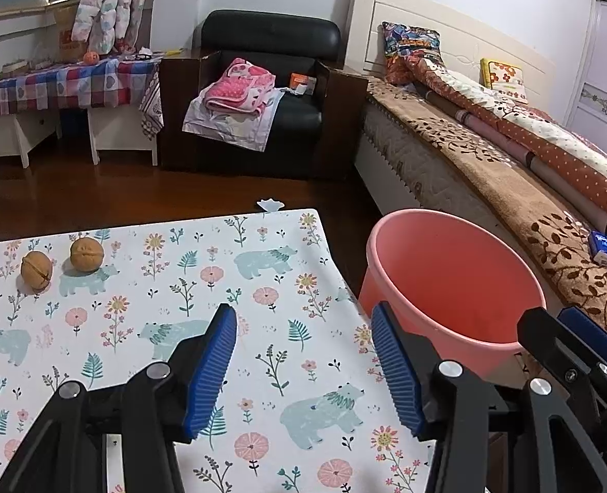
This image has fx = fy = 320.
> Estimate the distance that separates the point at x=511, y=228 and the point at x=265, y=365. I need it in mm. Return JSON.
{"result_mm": 543}
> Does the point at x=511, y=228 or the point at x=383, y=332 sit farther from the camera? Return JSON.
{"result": "point at x=511, y=228"}
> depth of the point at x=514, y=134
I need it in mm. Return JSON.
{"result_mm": 772}
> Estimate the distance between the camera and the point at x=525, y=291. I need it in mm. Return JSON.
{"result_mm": 320}
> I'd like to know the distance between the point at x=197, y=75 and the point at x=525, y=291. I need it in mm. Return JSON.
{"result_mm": 1333}
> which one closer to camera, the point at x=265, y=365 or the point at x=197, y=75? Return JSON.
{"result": "point at x=265, y=365"}
